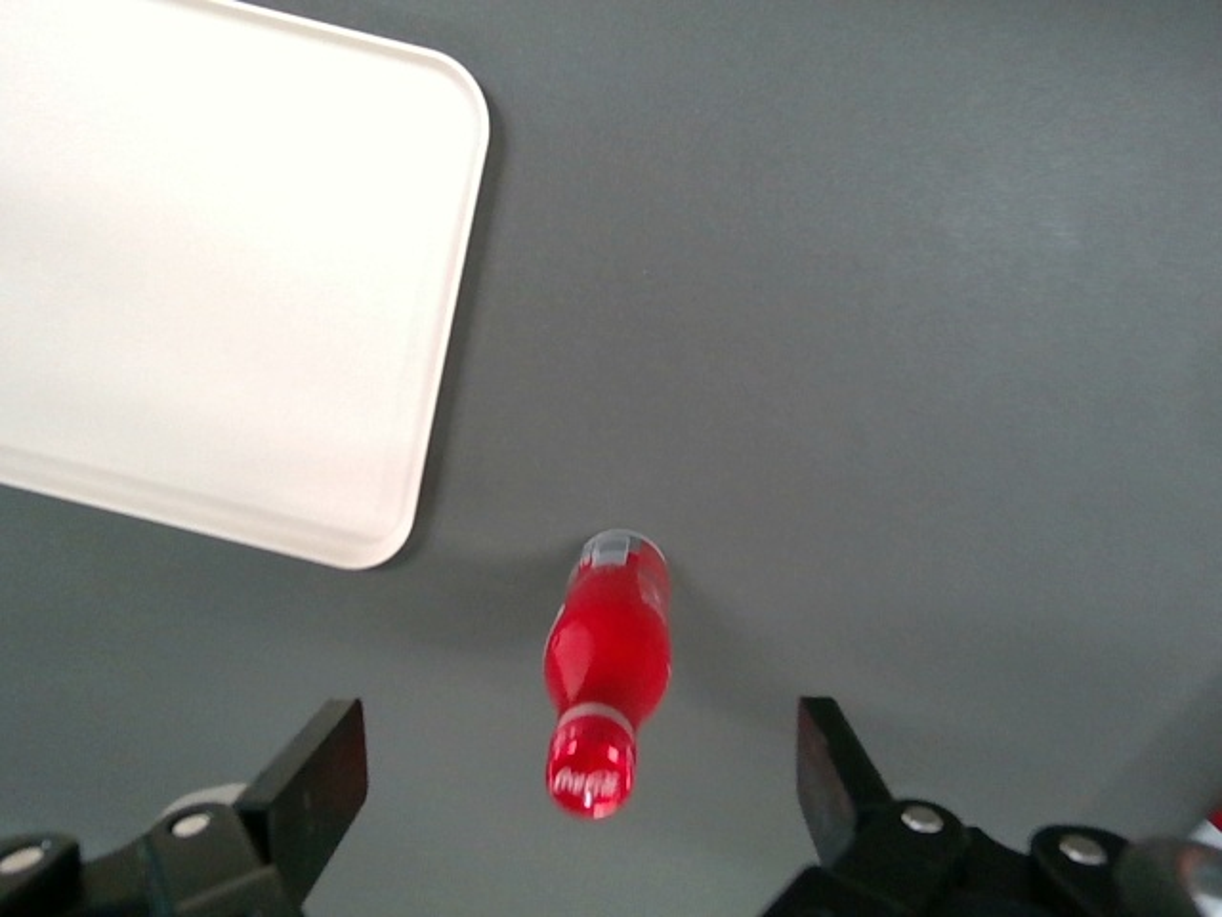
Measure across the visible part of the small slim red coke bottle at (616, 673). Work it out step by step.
Physical span ~ 4.9 cm
Endpoints: (545, 673), (669, 673)
Apparent span = 669 - 545 = 124 px
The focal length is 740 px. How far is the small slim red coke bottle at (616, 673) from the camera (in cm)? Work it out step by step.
Distance from the camera = focal length * physical span / apparent span = 740 * 4.9 / 124 = 29.2 cm
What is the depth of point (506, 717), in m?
0.428
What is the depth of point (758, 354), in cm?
38.7
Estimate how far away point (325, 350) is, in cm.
39.1
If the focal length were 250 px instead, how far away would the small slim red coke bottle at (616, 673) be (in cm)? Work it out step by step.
Distance from the camera = focal length * physical span / apparent span = 250 * 4.9 / 124 = 9.9 cm
